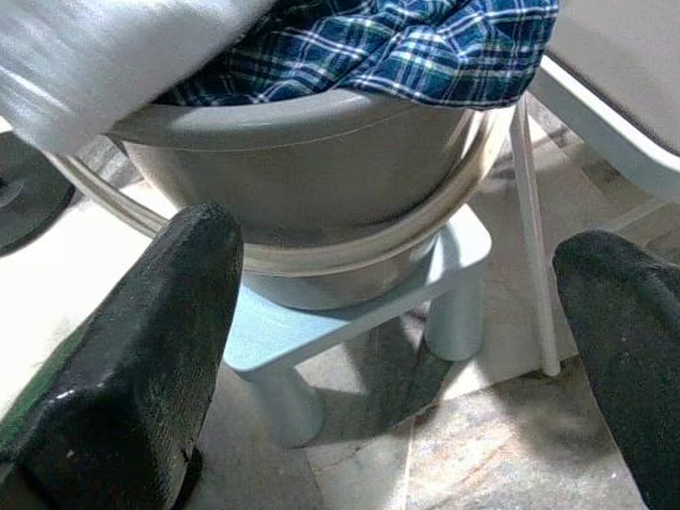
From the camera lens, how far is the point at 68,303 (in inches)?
34.31

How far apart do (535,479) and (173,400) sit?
28.13 inches

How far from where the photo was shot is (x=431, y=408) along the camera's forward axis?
72.2cm

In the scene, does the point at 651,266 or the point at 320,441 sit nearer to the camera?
the point at 651,266

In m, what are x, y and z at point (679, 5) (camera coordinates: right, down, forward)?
(0.338, -0.248, 0.471)

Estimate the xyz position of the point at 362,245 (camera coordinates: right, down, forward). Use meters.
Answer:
(0.015, -0.006, 0.313)

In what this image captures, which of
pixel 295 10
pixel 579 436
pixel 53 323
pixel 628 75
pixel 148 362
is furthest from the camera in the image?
pixel 53 323

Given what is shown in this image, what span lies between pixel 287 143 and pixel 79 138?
0.254 ft

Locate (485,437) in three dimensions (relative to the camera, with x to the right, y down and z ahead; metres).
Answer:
(0.204, 0.256, 0.694)

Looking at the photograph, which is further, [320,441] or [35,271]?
[35,271]

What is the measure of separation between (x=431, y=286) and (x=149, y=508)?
453mm

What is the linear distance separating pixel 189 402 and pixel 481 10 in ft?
0.651

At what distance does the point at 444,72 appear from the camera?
0.196m

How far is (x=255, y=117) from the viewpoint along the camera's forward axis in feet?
0.635

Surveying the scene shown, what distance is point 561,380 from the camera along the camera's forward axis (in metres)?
0.719

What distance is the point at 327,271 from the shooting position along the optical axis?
1.005ft

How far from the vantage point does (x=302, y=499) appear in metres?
0.686

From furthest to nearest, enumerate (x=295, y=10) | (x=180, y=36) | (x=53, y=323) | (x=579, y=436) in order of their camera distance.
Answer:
(x=53, y=323) → (x=579, y=436) → (x=295, y=10) → (x=180, y=36)

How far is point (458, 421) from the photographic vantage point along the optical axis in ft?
2.326

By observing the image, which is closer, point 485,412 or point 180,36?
point 180,36

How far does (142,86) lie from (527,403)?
2.252 feet

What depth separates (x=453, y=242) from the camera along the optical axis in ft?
1.681

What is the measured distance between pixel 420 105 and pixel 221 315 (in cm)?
16.2
